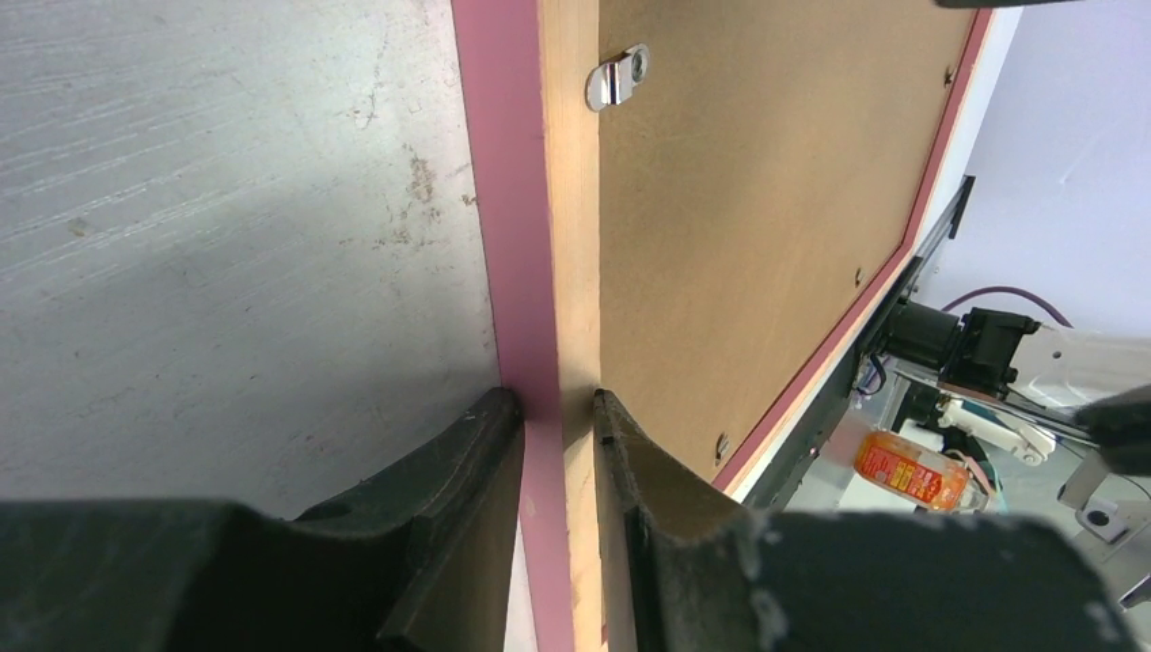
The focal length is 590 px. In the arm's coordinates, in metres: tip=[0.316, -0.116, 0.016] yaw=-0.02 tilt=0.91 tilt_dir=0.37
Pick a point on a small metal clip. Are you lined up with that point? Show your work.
Small metal clip: pixel (612, 80)
Where the gripper would land if it went straight down: (552, 400)
Offset right in the image ≈ 0.007 m
Offset up in the image ≈ 0.076 m
Image right, in the arm's axes = (cos(yaw), sin(yaw)) = (cos(-0.02), sin(-0.02)) = (1.000, -0.020)
Image up, in the arm's axes = (-sin(yaw), cos(yaw)) = (0.020, 1.000)
Move = offset right × image right + offset up × image up = 0.007 × (1.000, -0.020) + 0.076 × (0.020, 1.000) = (0.009, 0.076) m
Target = tip + move = (0.316, -0.116) + (0.009, 0.076) = (0.325, -0.040) m
Length of the move = √(0.009² + 0.076²) = 0.077 m
Lined up (within 0.02 m)? 0.077 ≥ 0.02, so no
